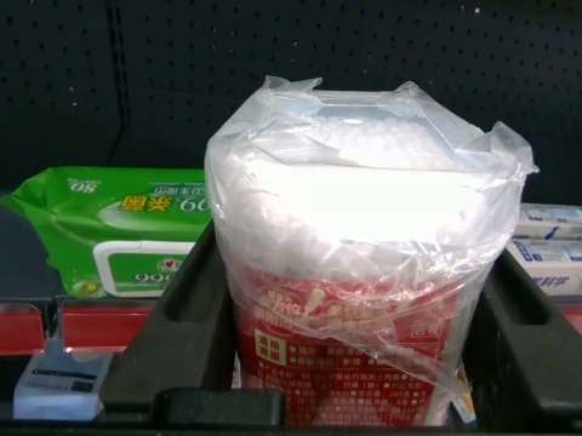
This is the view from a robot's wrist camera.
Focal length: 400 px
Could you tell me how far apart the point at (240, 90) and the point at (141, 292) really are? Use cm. 34.2 cm
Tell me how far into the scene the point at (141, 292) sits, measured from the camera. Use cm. 26.8 cm
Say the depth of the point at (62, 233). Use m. 0.240 m
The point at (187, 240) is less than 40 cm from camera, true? yes
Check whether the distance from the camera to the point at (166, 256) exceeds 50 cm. no
